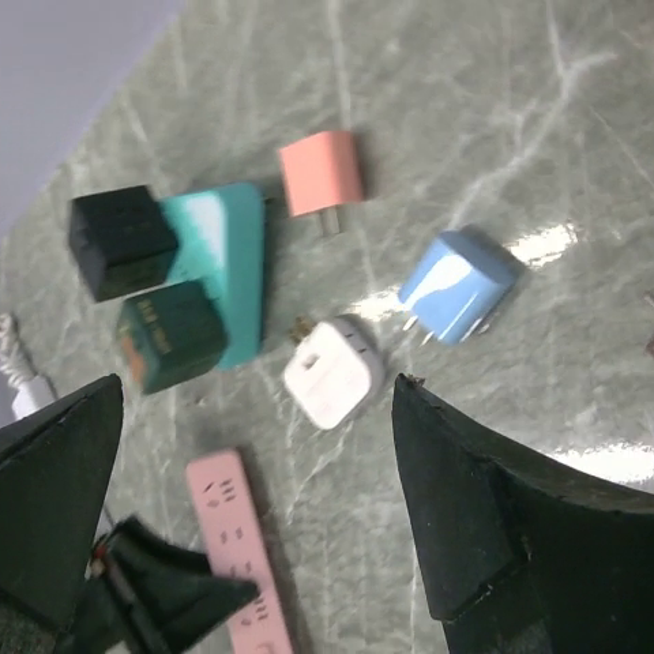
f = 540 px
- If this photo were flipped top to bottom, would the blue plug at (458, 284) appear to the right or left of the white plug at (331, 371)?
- right
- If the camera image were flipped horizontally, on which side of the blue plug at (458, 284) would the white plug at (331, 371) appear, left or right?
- right
